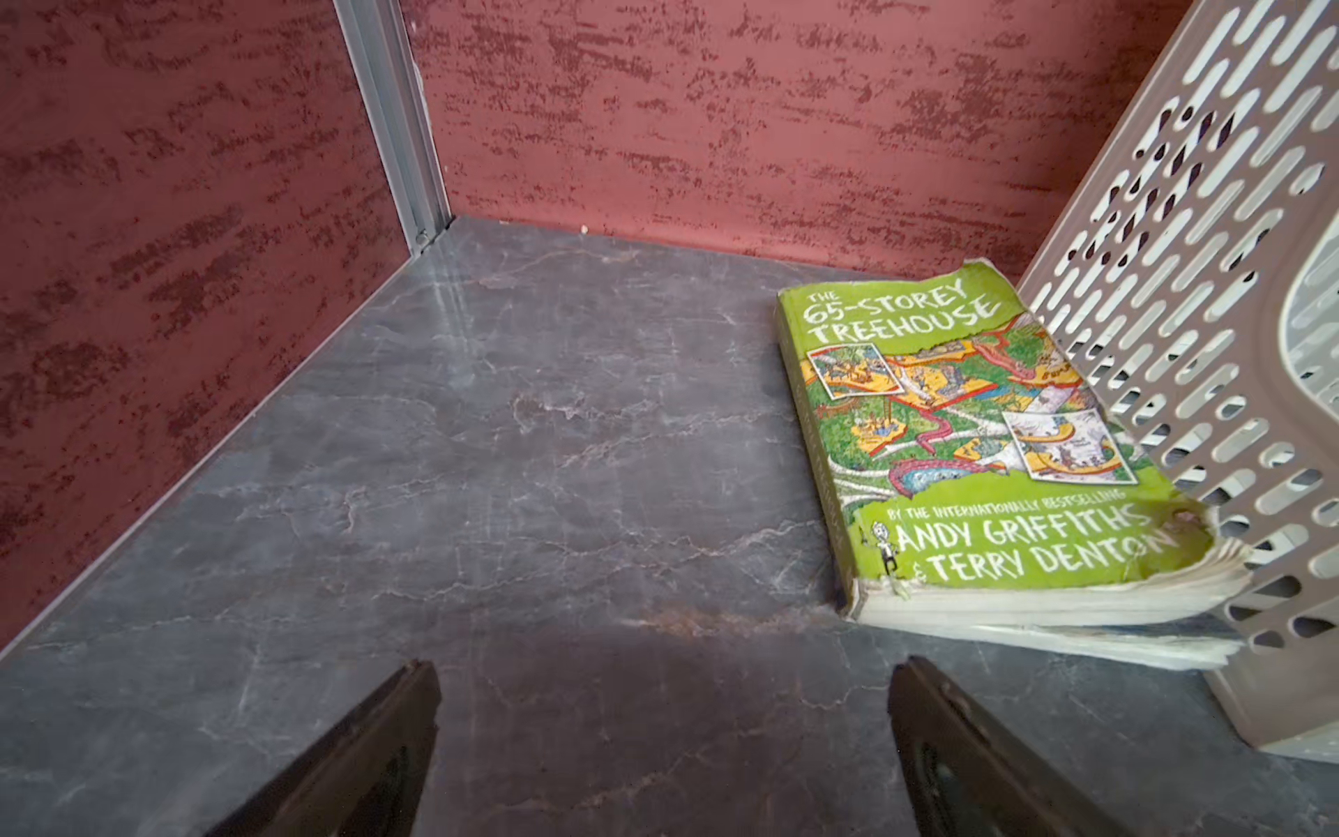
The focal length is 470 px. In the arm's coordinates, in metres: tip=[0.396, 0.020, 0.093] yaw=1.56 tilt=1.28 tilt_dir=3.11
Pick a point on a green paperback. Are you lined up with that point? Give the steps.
Green paperback: at (978, 434)
Where the gripper would land if it went straight down: (644, 782)
Offset right in the image ≈ 0.146 m
Offset up in the image ≈ 0.117 m
Image right, in the arm's axes = (cos(yaw), sin(yaw)) = (cos(1.56), sin(1.56)) = (0.011, 1.000)
Image up, in the arm's axes = (-sin(yaw), cos(yaw)) = (-1.000, 0.011)
Move = offset right × image right + offset up × image up = 0.146 × (0.011, 1.000) + 0.117 × (-1.000, 0.011) = (-0.115, 0.147) m
New position = tip + move = (0.396, 0.020) + (-0.115, 0.147) = (0.281, 0.167) m
Length of the move = √((-0.115)² + 0.147²) = 0.187 m
Lined up (within 0.02 m)? 0.187 ≥ 0.02, so no
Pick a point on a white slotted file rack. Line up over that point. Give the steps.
White slotted file rack: at (1194, 326)
Where the gripper would land if it went straight down: (644, 782)
Offset right in the image ≈ 0.239 m
Offset up in the image ≈ 0.147 m
Image right, in the arm's axes = (cos(yaw), sin(yaw)) = (cos(1.56), sin(1.56)) = (0.011, 1.000)
Image up, in the arm's axes = (-sin(yaw), cos(yaw)) = (-1.000, 0.011)
Move = offset right × image right + offset up × image up = 0.239 × (0.011, 1.000) + 0.147 × (-1.000, 0.011) = (-0.144, 0.241) m
New position = tip + move = (0.396, 0.020) + (-0.144, 0.241) = (0.252, 0.261) m
Length of the move = √((-0.144)² + 0.241²) = 0.281 m
Already lined up (within 0.02 m)? 0.281 ≥ 0.02, so no
